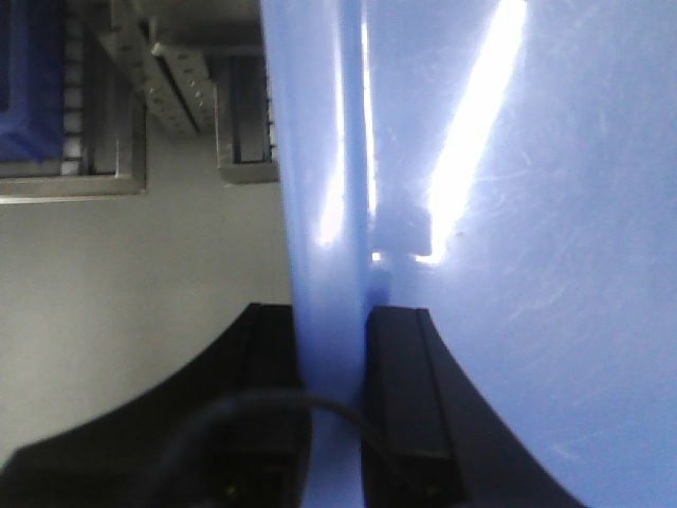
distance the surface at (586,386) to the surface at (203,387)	13.8 cm.
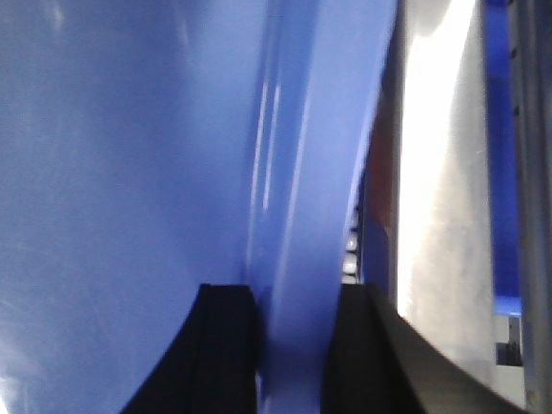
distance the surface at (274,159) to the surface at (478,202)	11.4 cm.
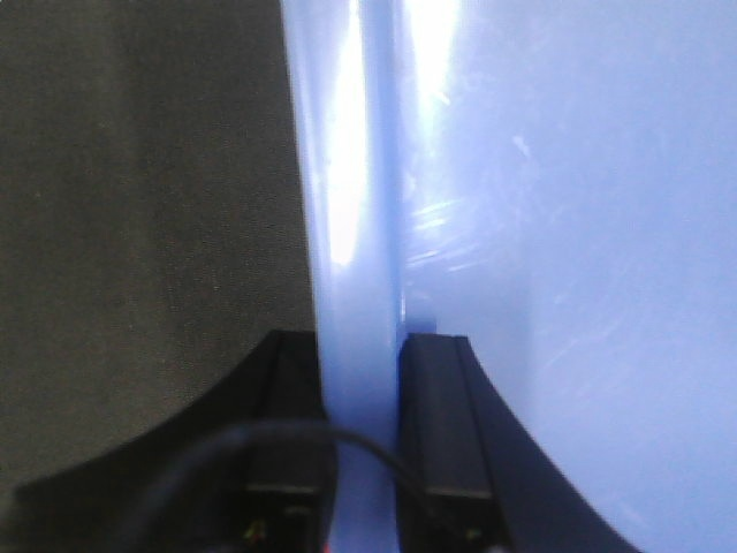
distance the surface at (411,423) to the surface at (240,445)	2.6 cm.
